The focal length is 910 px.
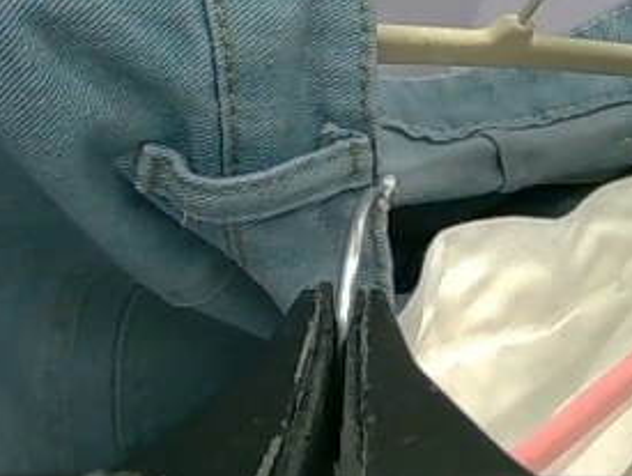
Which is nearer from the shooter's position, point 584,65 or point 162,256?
point 162,256

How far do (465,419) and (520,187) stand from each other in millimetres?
206

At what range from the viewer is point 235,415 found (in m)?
0.093

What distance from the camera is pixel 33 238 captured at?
0.215m

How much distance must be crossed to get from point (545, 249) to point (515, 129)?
0.192 ft

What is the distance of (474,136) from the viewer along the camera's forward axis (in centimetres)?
28.0

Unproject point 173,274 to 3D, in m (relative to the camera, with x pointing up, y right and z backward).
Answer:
(-0.008, -0.033, -0.217)

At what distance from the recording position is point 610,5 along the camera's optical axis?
36.59 inches

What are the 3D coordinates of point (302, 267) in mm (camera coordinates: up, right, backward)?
(-7, -3, -211)

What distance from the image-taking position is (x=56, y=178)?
0.195m

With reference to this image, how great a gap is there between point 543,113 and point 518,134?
0.014 metres

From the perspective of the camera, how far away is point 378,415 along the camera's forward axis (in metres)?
0.092

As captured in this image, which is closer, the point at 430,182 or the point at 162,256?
the point at 162,256

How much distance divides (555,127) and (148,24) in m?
0.151

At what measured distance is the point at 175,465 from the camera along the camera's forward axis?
0.080m

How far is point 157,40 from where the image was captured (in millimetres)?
188

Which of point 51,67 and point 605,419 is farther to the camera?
point 605,419

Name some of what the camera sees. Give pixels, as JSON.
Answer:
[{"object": "white fabric", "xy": [568, 297]}, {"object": "off-white hanger", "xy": [568, 54]}]
